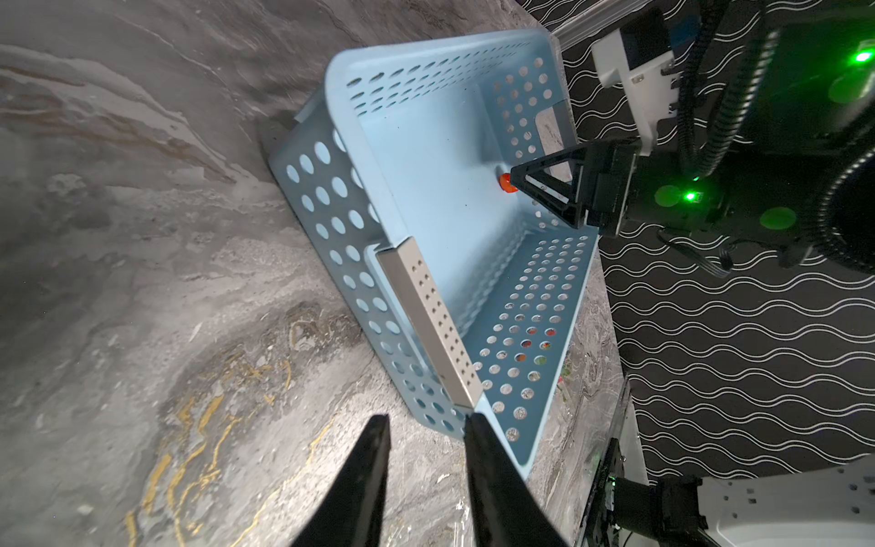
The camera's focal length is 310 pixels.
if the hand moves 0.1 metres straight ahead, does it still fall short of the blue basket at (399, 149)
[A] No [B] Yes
[B]

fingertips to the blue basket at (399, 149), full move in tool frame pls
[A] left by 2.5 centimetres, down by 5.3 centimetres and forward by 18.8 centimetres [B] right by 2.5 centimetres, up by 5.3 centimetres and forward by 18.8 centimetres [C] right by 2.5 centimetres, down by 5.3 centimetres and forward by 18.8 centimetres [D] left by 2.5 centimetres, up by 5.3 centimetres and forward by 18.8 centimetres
[D]

